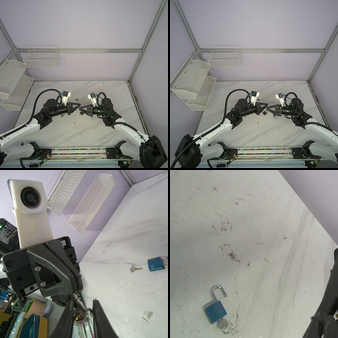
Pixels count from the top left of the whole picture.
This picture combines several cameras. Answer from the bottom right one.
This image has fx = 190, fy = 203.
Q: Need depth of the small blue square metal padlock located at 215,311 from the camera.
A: About 36.2 centimeters
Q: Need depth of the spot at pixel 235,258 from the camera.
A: About 43.6 centimeters
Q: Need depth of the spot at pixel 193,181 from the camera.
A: About 48.4 centimeters
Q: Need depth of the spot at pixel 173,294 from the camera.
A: About 36.1 centimeters
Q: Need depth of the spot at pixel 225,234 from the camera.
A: About 45.2 centimeters
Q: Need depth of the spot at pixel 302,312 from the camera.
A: About 44.0 centimeters
